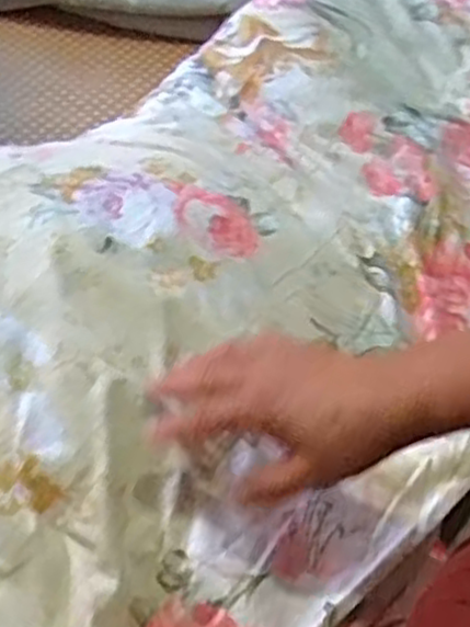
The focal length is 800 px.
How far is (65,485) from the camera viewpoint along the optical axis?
1.680 ft

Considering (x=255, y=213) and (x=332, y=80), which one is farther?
(x=332, y=80)

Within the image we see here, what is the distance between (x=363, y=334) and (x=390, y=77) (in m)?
0.319

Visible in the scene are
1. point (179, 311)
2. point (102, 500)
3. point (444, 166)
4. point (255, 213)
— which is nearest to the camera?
point (102, 500)

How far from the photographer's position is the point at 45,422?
20.62 inches

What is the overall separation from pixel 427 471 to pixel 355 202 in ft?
0.841

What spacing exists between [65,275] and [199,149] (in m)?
0.228

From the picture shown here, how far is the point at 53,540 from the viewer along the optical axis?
513 mm

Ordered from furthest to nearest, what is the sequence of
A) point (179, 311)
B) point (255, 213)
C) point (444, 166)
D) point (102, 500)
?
point (444, 166) > point (255, 213) > point (179, 311) > point (102, 500)

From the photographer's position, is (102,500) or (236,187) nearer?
(102,500)

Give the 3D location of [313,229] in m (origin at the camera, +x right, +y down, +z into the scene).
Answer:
(0.070, -0.076, 0.710)

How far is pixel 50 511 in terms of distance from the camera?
51.4 cm

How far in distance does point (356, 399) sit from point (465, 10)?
628 millimetres

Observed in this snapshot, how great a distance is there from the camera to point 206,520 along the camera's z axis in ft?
1.723

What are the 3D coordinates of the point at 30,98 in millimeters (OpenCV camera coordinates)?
(-251, -264, 939)

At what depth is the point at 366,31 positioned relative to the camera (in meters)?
0.860

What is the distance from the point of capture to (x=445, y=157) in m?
0.789

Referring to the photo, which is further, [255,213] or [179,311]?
[255,213]

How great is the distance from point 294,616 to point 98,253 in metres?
0.271

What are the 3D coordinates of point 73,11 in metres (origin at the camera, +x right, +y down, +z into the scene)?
(-0.203, -0.382, 0.959)

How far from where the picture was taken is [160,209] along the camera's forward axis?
0.630m

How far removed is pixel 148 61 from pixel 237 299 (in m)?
0.481

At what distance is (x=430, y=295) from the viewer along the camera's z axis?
71.0cm
